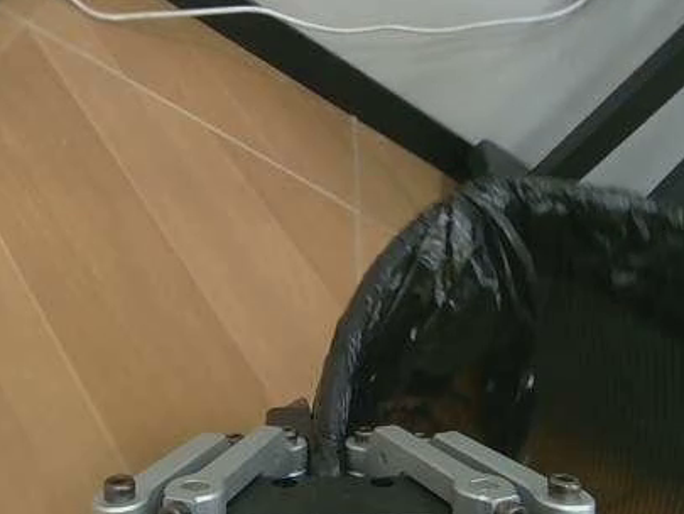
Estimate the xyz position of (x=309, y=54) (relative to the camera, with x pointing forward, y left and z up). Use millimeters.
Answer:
(905, 45, 273)

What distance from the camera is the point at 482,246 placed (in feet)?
0.73

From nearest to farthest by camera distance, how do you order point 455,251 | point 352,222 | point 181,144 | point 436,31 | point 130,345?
point 455,251 → point 130,345 → point 181,144 → point 352,222 → point 436,31

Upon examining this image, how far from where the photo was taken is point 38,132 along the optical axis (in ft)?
1.76

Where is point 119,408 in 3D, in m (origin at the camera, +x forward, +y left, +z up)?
(0.414, 0.143, -0.097)

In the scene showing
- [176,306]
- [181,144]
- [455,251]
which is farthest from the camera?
[181,144]

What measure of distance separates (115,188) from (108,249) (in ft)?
0.24

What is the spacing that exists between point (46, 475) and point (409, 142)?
2.449 feet

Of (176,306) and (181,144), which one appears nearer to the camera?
(176,306)

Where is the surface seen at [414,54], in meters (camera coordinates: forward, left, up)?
(0.921, -0.097, 0.274)

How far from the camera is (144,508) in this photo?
0.13 meters

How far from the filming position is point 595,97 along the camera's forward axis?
963 millimetres

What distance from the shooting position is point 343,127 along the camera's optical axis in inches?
36.28

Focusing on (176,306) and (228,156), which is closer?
(176,306)

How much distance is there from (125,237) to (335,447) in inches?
15.30

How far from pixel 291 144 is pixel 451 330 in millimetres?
604

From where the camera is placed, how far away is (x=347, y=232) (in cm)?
73.9

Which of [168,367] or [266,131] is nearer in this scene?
[168,367]

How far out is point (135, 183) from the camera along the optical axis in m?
0.57

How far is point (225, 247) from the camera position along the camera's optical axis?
1.935 ft

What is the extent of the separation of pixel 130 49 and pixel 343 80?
317 mm

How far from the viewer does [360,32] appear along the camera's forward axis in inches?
35.33

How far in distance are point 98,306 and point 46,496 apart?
5.71 inches
